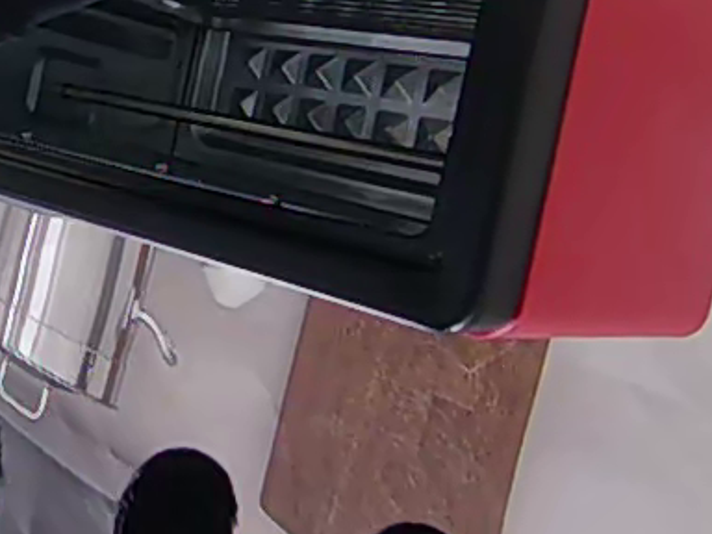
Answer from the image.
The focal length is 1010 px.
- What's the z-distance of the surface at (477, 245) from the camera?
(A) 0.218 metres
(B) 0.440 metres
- A
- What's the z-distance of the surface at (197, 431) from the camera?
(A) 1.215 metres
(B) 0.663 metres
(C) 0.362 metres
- B
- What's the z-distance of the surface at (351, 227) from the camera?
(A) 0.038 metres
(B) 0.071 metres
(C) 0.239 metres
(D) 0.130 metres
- C
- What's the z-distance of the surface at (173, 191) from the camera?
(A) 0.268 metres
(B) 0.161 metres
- A
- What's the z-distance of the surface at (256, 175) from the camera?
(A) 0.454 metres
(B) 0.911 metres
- A
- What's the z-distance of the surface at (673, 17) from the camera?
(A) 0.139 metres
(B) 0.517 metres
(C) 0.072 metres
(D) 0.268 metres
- D
